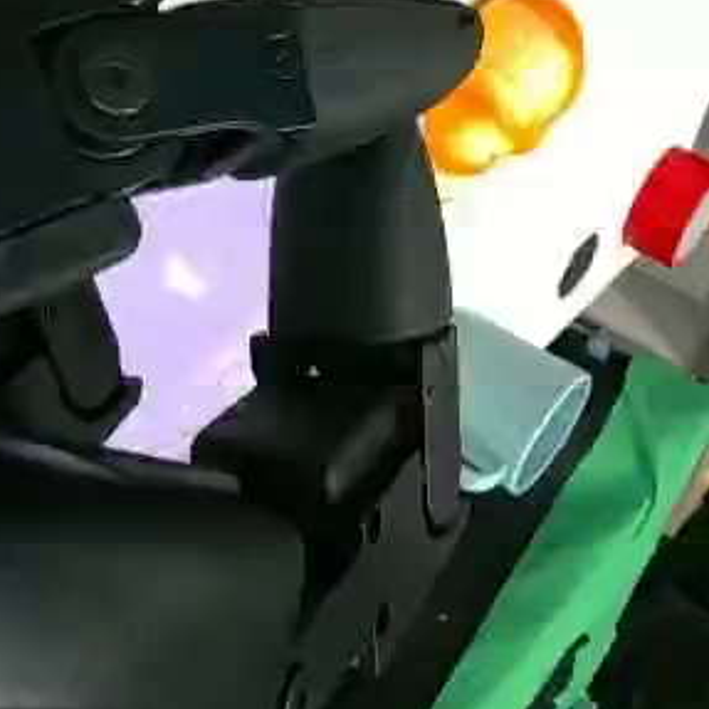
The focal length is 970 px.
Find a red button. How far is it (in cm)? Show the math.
Pixel: (670, 203)
Edge pixels: (648, 257), (700, 154)
Apparent size = sqrt((700 - 648)^2 + (257 - 154)^2) = 115 px
Actual size ≈ 9.5 cm
Distance = focal length * actual size / apparent size = 970 * 9.5 / 115 = 80.1 cm
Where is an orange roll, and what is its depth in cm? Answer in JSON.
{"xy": [515, 70], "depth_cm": 41.3}
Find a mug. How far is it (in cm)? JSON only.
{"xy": [515, 421], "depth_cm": 49.6}
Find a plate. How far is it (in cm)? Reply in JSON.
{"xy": [208, 297], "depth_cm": 36.3}
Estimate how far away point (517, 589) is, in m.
1.012
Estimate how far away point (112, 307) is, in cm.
32.1
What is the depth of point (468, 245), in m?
0.558
